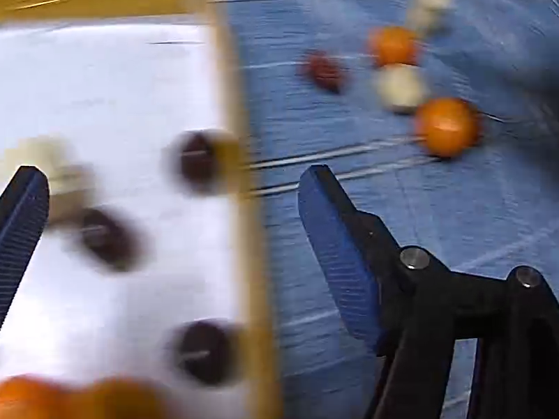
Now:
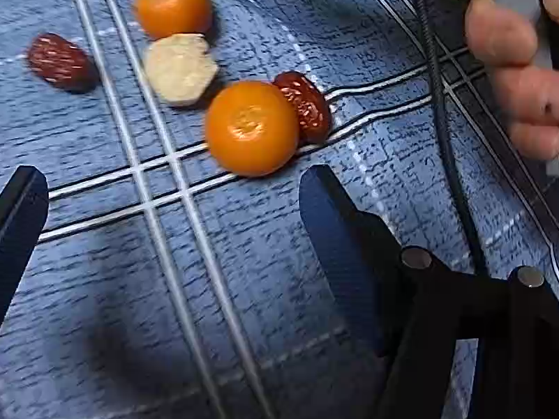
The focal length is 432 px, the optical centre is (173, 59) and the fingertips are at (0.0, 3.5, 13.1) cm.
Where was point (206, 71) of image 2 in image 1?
[421, 89]
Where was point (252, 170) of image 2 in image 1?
[449, 154]
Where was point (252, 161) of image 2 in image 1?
[451, 147]
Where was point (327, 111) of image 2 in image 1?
[487, 125]
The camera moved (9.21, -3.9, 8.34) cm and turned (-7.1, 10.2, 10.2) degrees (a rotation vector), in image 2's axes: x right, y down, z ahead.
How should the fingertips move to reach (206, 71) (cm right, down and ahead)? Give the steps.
Same point in image 1: (421, 89)
Lens distortion: too large to triangulate
Depth ≈ 16.9 cm
Right of the camera = (x − centre x) × depth ÷ focal length = (206 − 173) × 16.9 ÷ 432 = 1.3 cm
Down from the camera = (y − centre y) × depth ÷ focal length = (71 − 59) × 16.9 ÷ 432 = 0.5 cm
From the fingertips = (right, down, depth) − fingertips = (1.3, 0.5, 16.9) − (0.0, 3.5, 13.1) = (1.3, -3.0, 3.8) cm
Between the fingers? no
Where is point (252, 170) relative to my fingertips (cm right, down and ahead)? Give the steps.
Same point in image 1: (449, 154)
Lens distortion: large, but it mostly cancels out here
With the camera's turn undone = (449, 154) rotated by (7.1, -10.2, -10.2) degrees = (355, 55)
Shift in y = 55 − 170 = -115 px
Pixels from centre = 55 − 59 = -4 px
Depth = (focal length × move down − pixels from centre × move ahead) ÷ shift = (432 × (-3.9) − (-4) × 8.34) ÷ (-115) = (-1684.8 − (-33.36)) ÷ (-115) = -1651.44 ÷ (-115) = 14.4 cm
Right of the camera ≈ 2.7 cm
Down from the camera ≈ 3.8 cm
From the fingertips = (right, down, depth) − fingertips = (2.7, 3.8, 14.4) − (0.0, 3.5, 13.1) = (2.7, 0.3, 1.3) cm
Between the fingers? maybe
